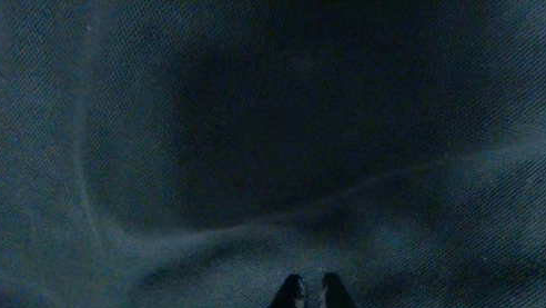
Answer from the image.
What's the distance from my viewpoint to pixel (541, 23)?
10.0cm
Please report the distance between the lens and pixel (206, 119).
13.7cm
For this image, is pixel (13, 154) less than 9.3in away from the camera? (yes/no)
Yes
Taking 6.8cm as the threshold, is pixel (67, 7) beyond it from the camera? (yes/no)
Yes
